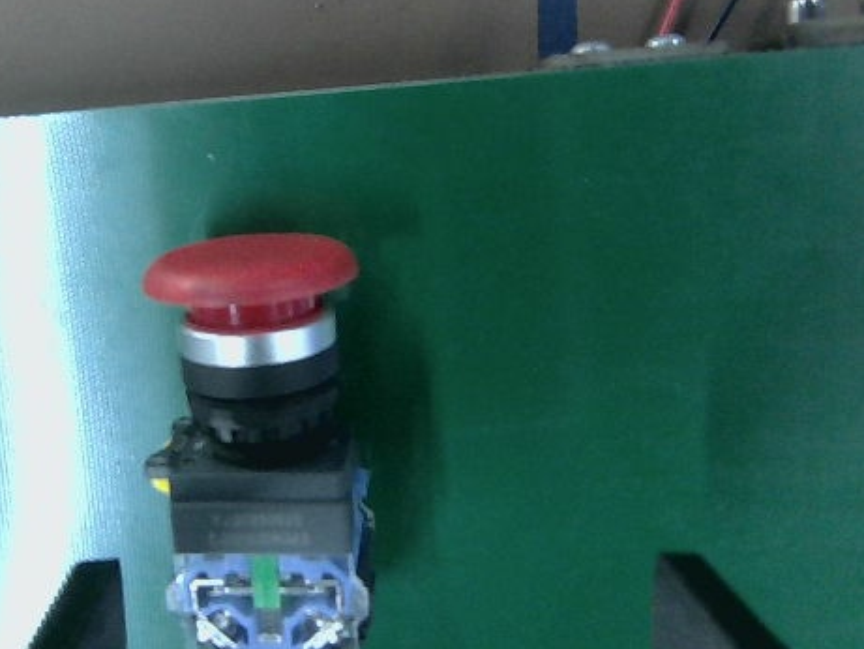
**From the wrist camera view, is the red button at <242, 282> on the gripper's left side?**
yes

